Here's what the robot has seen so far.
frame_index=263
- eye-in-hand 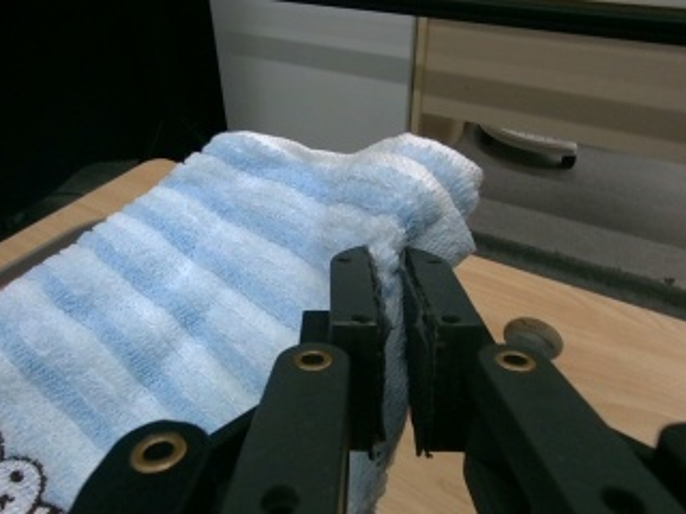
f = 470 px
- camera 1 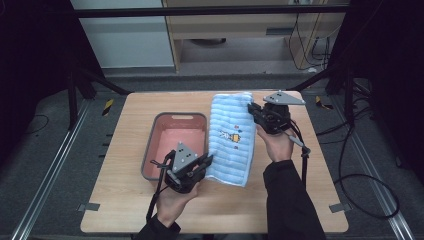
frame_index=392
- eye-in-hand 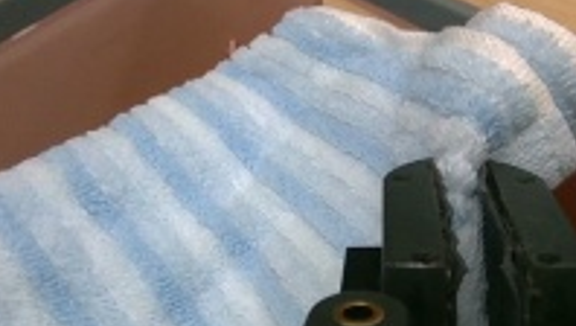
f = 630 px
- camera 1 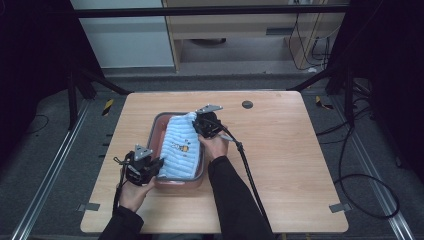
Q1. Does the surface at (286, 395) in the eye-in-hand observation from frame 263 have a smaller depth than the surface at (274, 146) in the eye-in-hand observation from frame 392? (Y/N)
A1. Y.

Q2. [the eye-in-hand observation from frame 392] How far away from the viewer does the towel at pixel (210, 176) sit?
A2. 16 centimetres.

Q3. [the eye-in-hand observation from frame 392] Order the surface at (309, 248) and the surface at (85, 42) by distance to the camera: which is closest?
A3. The surface at (309, 248).

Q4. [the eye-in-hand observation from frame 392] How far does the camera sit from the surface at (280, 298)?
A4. 12 centimetres.

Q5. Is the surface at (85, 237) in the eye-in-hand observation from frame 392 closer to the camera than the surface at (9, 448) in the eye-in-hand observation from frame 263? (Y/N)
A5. N.

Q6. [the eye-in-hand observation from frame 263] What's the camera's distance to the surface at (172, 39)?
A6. 136 centimetres.

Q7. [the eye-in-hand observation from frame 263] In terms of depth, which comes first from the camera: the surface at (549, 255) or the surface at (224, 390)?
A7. The surface at (224, 390).

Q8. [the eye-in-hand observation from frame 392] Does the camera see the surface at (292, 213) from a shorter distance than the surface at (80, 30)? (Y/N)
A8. Y.

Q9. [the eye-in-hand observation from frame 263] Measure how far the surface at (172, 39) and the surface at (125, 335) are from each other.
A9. 147 centimetres.

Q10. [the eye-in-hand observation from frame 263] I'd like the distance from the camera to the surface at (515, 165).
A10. 179 centimetres.

